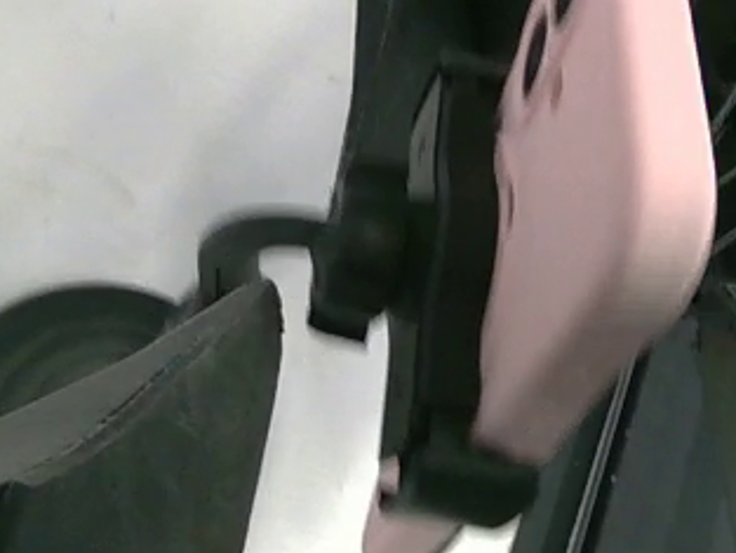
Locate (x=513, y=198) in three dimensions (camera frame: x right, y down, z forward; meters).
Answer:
(0.025, -0.013, 0.154)

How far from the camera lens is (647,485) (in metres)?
0.43

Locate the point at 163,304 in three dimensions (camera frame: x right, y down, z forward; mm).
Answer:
(-75, 10, 361)

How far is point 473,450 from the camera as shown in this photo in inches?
5.99

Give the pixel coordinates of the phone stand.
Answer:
(382, 114)

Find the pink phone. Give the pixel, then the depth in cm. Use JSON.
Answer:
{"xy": [600, 163], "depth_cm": 11.6}

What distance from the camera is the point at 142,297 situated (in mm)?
357

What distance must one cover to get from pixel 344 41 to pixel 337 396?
0.18 meters

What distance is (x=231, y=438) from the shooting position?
130mm

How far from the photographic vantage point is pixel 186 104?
399 mm

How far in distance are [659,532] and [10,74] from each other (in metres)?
0.34

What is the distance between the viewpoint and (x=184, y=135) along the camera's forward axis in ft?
1.29

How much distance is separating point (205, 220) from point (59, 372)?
0.09m

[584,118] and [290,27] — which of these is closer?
[584,118]

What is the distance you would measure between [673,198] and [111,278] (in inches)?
11.26

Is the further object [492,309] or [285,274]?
[285,274]

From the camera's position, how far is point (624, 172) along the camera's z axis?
108 millimetres

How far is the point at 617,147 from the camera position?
4.40 inches

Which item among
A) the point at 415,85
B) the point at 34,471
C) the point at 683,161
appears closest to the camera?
the point at 34,471
